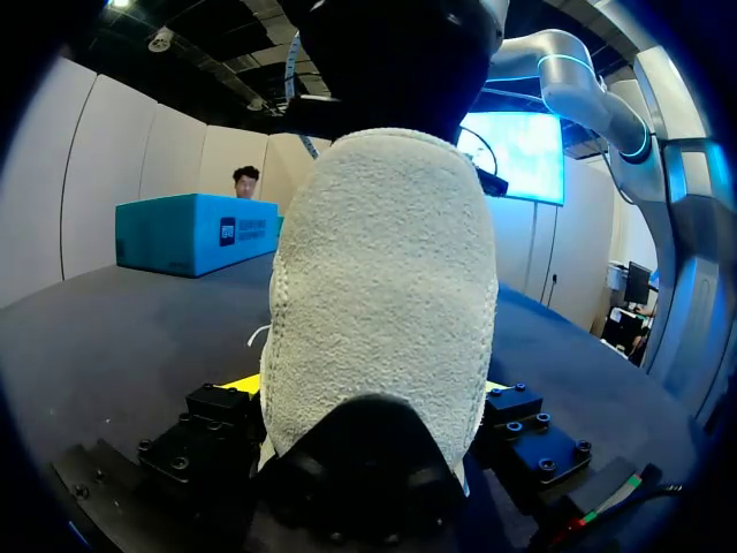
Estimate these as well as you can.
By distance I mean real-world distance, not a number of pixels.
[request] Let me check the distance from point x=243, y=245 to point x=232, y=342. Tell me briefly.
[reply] ~37.9 centimeters
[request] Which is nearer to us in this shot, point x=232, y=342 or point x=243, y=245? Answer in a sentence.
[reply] That would be point x=232, y=342.
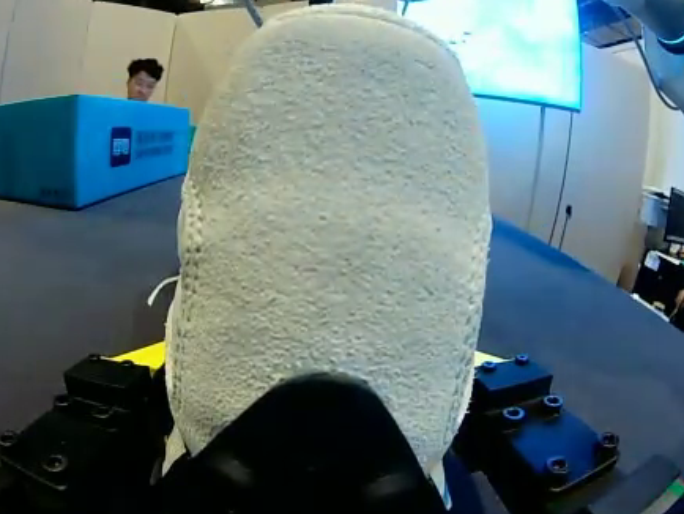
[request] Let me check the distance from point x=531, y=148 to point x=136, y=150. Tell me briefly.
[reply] ~211.4 centimeters
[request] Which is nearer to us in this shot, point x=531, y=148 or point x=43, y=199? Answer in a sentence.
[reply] That would be point x=43, y=199.
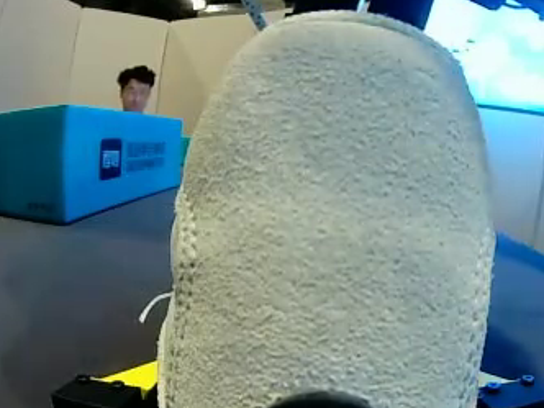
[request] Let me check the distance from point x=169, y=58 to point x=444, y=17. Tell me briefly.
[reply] ~214.7 centimeters
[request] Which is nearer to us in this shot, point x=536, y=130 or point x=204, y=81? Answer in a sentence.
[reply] That would be point x=536, y=130.
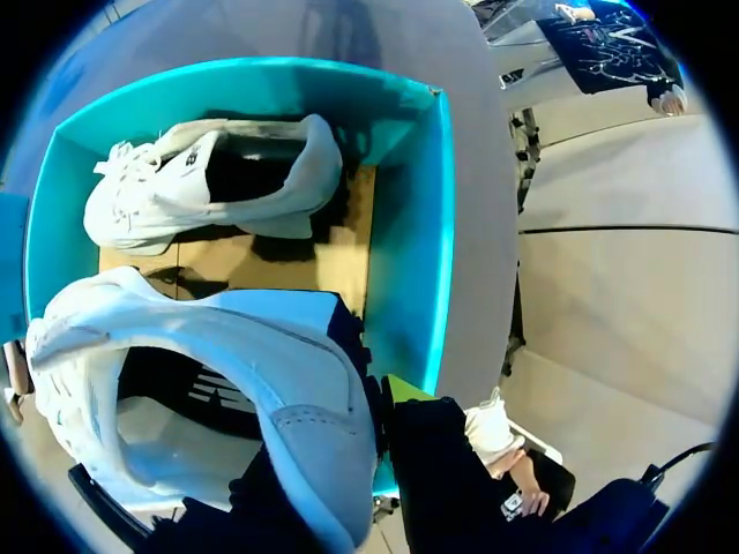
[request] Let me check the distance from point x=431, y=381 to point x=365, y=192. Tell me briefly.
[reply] ~20.0 centimeters
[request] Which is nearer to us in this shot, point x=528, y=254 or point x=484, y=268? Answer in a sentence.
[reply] That would be point x=484, y=268.
